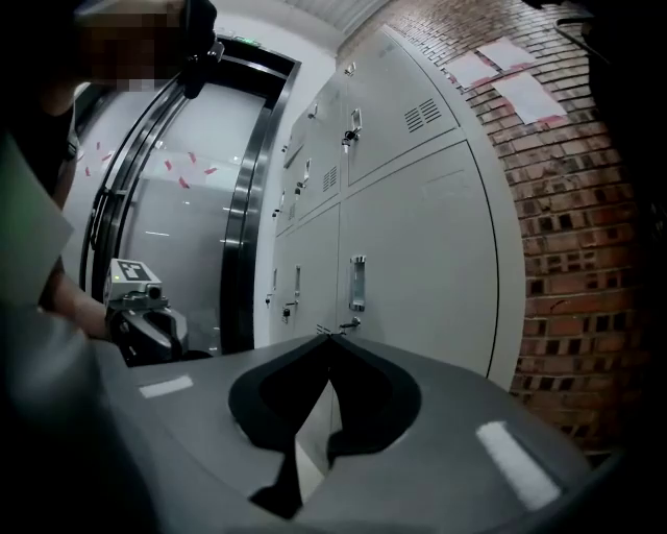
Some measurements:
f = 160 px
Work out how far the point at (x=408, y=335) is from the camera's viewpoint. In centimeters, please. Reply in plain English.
Along the camera's viewing axis, the point at (x=408, y=335) is 21.6 centimeters out.
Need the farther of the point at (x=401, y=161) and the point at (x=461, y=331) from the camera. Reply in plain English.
From the camera's viewpoint, the farther of the point at (x=401, y=161) and the point at (x=461, y=331) is the point at (x=401, y=161).
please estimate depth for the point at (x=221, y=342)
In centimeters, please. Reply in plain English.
The point at (x=221, y=342) sits 76.9 centimeters from the camera.
